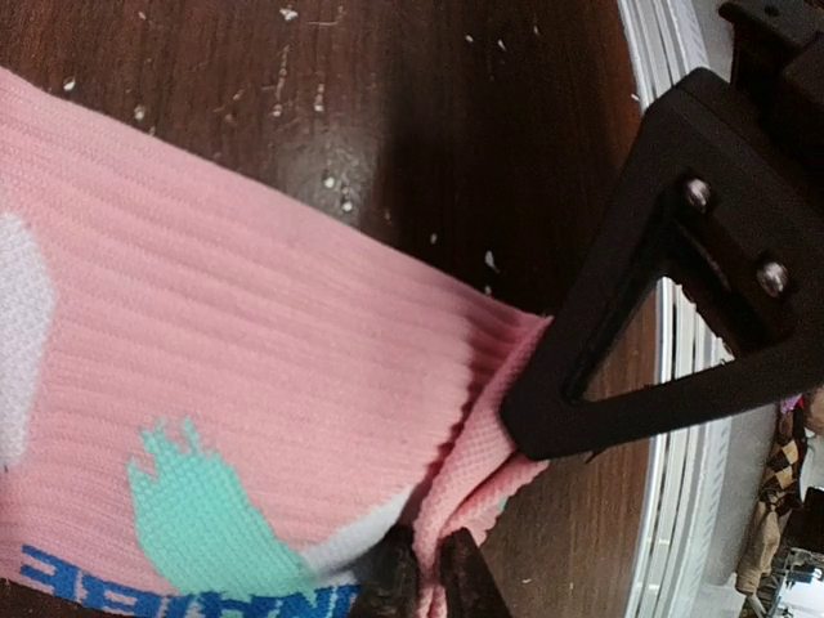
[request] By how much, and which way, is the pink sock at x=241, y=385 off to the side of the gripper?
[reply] Close to 3.1 centimetres to the left.
